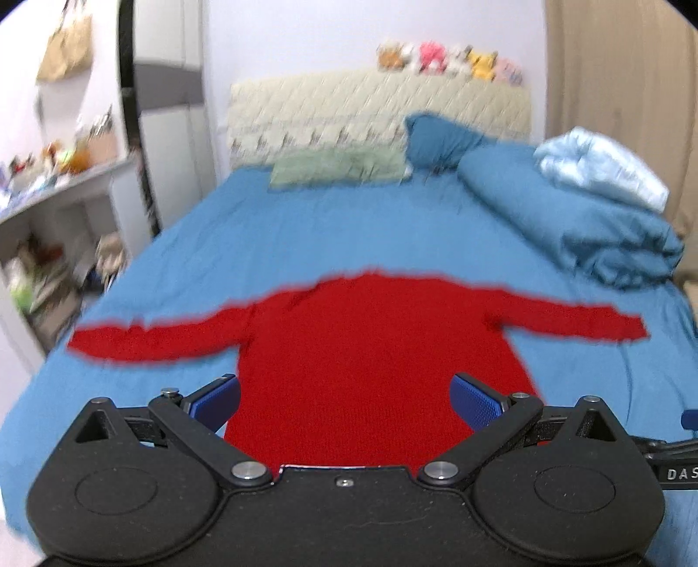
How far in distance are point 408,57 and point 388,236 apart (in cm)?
134.0

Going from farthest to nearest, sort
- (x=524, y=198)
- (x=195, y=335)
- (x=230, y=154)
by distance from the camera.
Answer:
(x=230, y=154) > (x=524, y=198) > (x=195, y=335)

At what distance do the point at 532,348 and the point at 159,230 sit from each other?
140.8 cm

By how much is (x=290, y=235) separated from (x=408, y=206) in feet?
1.43

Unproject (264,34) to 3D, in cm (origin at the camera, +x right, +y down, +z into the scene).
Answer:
(-47.7, -157.2, 138.7)

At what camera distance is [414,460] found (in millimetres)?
335

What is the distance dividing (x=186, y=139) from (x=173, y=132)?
131mm

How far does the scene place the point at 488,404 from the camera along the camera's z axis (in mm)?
103

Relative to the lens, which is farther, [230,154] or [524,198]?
[230,154]

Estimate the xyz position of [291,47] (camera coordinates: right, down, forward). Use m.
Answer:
(-0.306, -1.462, 1.428)

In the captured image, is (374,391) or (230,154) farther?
(230,154)

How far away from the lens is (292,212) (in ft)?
3.50

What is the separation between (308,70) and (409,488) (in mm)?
1977

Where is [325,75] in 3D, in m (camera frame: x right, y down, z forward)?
(-0.107, -1.231, 1.460)

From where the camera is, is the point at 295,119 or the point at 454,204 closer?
the point at 454,204

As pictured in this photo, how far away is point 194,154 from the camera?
1526 mm

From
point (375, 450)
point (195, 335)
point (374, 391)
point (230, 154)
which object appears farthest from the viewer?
point (230, 154)

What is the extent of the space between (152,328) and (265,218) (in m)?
0.60

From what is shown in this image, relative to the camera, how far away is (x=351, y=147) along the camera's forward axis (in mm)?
1532

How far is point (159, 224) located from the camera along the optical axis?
1249 millimetres

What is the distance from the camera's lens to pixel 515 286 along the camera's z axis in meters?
0.64

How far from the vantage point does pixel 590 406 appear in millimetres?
77

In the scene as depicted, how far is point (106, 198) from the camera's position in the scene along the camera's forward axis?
3.005 feet
